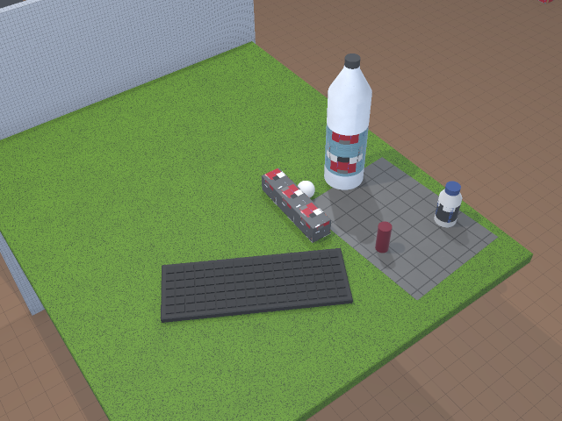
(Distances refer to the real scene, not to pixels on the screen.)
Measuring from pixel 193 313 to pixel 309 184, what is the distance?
38.7 cm

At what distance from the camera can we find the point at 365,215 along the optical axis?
1.380m

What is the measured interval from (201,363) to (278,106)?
2.475ft

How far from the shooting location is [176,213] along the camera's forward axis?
139.2 centimetres

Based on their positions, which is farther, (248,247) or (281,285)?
(248,247)

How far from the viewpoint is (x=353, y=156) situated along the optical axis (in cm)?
136.7

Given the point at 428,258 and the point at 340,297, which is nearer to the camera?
the point at 340,297

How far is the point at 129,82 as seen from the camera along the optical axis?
169.9 cm

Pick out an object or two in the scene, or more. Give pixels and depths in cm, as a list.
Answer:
- bottle (449, 204): 130.5 cm
- cylinder (383, 237): 127.2 cm

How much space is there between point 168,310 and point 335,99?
1.702 ft

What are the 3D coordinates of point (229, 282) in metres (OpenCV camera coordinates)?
(-0.098, 0.139, 1.240)

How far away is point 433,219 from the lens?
4.489 ft

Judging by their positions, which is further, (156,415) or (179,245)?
(179,245)

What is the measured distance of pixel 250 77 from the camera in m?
1.743

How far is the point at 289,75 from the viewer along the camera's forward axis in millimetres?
1746

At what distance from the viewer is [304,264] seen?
126.7 cm

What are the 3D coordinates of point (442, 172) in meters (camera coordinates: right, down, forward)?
(0.601, -0.142, 2.414)

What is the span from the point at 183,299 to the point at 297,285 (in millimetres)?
217
